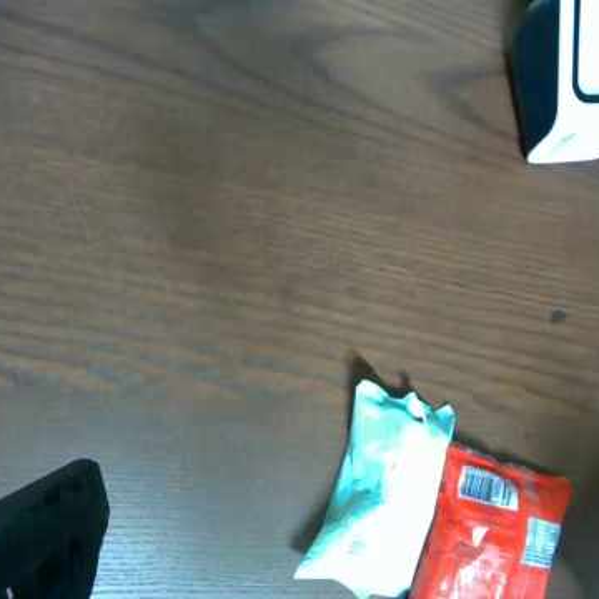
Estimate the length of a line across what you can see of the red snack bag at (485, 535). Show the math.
Physical size ≈ 9.0 cm
Endpoints: (432, 521), (553, 553)
Size in pixels = sqrt((553 - 432)^2 + (553 - 521)^2) = 125 px
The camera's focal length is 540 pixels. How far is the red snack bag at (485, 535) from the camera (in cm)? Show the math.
Depth = focal length * physical size / size in pixels = 540 * 9.0 / 125 = 38.9 cm
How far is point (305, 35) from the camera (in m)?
0.40
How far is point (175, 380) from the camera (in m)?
0.34
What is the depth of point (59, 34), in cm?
34.2
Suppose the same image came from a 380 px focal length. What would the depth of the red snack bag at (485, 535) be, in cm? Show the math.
Depth = focal length * physical size / size in pixels = 380 * 9.0 / 125 = 27.4 cm
